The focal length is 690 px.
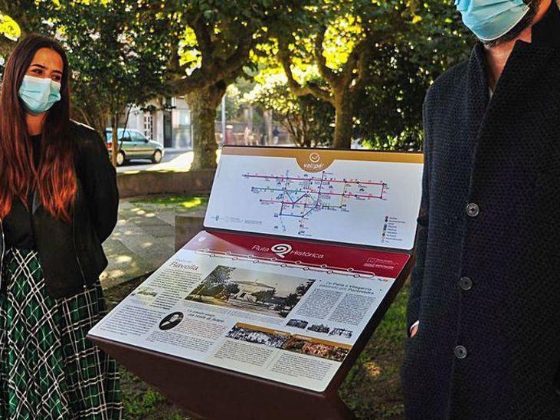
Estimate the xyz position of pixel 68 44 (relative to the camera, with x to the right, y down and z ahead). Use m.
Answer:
(-3.67, -2.87, 11.78)

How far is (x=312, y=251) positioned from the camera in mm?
2393

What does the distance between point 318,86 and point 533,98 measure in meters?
17.9

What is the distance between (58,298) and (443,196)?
67.4 inches

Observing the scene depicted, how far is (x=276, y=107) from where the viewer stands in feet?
71.1

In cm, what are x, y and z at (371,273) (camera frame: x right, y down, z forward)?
(29, 20, 222)

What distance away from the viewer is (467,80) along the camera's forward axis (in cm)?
174

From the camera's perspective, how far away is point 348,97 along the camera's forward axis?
1725cm

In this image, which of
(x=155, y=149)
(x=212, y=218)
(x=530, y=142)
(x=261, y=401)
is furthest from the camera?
(x=155, y=149)

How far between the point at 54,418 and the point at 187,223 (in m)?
4.32

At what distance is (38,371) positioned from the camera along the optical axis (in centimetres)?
279

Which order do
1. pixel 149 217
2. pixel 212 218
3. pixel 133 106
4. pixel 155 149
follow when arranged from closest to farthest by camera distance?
pixel 212 218 < pixel 149 217 < pixel 133 106 < pixel 155 149

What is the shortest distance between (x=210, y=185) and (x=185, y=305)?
41.9 ft

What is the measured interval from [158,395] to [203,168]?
13.3m

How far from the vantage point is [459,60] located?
1175 cm

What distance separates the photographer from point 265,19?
11.7 meters

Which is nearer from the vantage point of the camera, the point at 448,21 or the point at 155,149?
the point at 448,21

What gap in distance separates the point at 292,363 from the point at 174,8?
10845mm

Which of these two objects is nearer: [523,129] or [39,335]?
[523,129]

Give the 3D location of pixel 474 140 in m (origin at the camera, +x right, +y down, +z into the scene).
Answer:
(0.45, -0.16, 1.64)

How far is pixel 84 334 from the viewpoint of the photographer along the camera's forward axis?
2874 millimetres

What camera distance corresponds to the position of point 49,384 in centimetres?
279

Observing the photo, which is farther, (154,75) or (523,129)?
(154,75)
